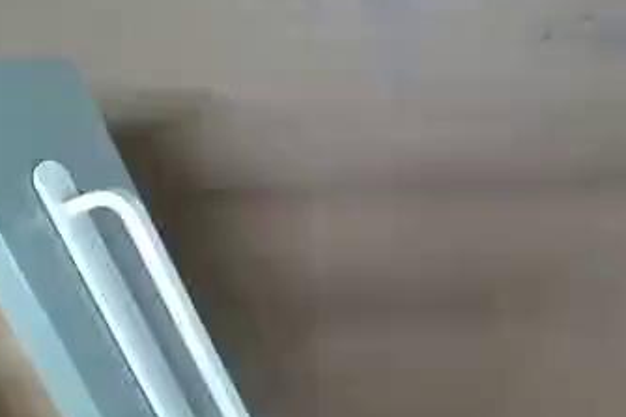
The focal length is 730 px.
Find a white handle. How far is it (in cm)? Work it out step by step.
Location: (68, 206)
Opposite edges: (122, 350), (195, 312)
Size in the image = √((195 - 122)² + (350 - 312)²) = 82 px
Actual size ≈ 3.9 cm
Depth = focal length · actual size / size in the image = 730 · 3.9 / 82 = 34.7 cm
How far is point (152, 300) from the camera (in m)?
0.38
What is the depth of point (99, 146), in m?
0.40
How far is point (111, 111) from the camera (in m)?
0.58
